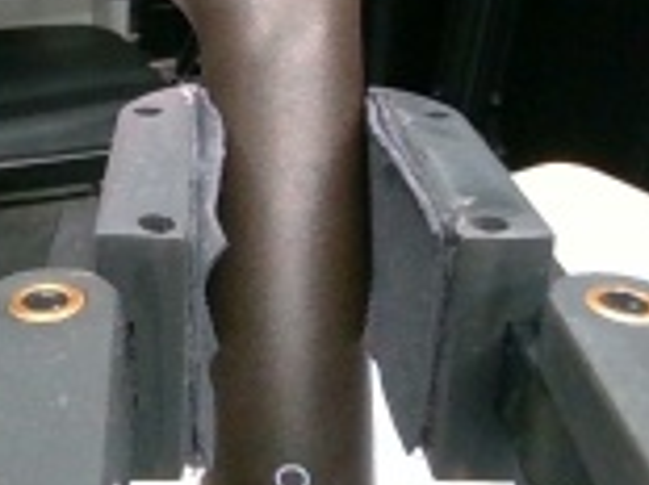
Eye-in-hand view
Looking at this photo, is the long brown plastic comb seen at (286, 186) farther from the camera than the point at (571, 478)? Yes.
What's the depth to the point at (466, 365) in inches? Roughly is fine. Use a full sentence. From the viewpoint of this photo, the point at (466, 365) is 3 inches away.
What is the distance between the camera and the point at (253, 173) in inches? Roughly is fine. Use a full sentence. Relative to the camera, the point at (253, 173) sits at a depth of 4 inches.
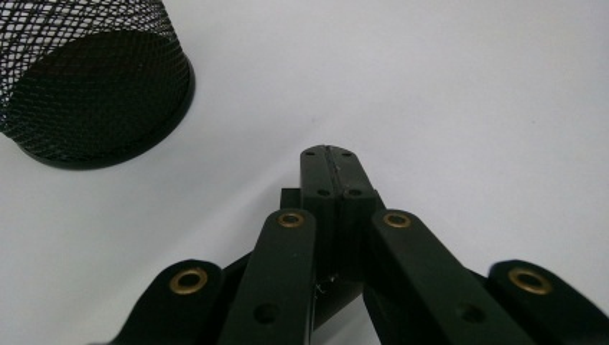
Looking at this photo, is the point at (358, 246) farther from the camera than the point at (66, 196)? No.
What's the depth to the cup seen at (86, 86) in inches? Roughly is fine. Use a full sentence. From the viewpoint of this photo, the cup seen at (86, 86) is 4 inches away.
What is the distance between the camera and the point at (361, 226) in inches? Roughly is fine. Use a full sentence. Relative to the camera, the point at (361, 226) sits at a depth of 3 inches.
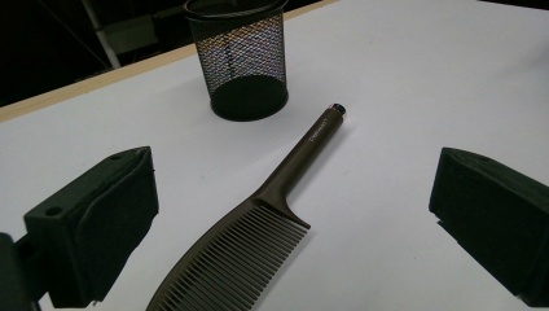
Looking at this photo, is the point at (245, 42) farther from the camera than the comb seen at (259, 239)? Yes.
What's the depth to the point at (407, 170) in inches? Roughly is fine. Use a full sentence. From the viewpoint of this photo, the point at (407, 170) is 8 inches away.
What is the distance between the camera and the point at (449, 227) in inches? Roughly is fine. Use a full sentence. Relative to the camera, the point at (449, 227) sits at a depth of 3 inches.
